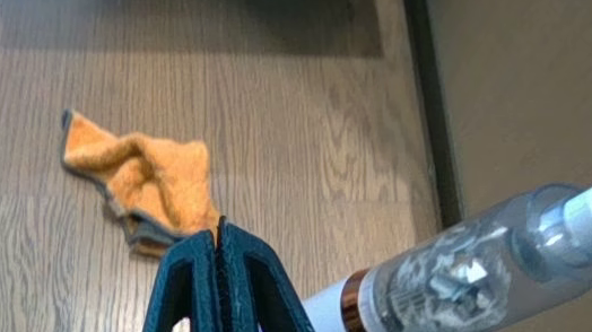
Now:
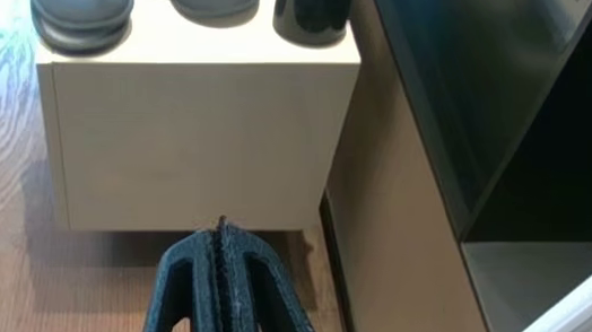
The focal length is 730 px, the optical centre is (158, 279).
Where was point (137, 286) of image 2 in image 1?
[141, 16]
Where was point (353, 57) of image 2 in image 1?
out of view
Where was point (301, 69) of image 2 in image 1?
out of view
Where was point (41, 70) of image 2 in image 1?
out of view
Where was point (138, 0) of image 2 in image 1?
out of view
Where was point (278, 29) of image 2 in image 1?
out of view
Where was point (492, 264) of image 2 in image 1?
out of view
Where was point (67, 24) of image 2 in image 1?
out of view
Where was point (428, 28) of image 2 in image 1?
out of view
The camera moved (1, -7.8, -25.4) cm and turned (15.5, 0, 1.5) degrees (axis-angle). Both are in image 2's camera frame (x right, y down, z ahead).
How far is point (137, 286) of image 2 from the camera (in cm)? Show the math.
Match in image 1: (141, 16)
Lens distortion: small
Corrected for the turn = (141, 16) rotated by (-15.5, 0, -1.5) degrees = (138, 224)
Disparity in y = 224 - 286 = -62 px
Pixels from centre = 224 - 279 = -55 px
Depth = (focal length · move down - pixels from centre · move ahead) / disparity = (730 · (-7.8) - (-55) · (-25.4)) / (-62) = (-5694 - 1397) / (-62) = -7091 / (-62) = 114.4 cm
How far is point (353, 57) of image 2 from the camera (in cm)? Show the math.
Match in image 1: out of view, so can't triangulate
Depth ≈ 84.8 cm
